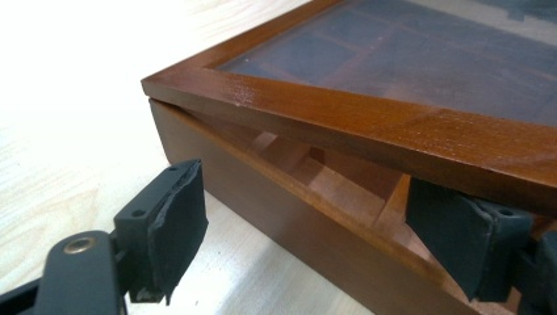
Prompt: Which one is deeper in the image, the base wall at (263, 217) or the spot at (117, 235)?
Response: The base wall at (263, 217), it's more distant.

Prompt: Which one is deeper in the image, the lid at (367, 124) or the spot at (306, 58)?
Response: The spot at (306, 58), it's more distant.

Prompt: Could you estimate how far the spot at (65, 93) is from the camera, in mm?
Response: Somewhere near 227mm.

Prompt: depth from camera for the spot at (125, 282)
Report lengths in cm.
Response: Roughly 7cm from the viewpoint.

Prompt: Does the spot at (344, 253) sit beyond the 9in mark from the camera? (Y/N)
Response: N

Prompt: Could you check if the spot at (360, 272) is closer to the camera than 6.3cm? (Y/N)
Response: N

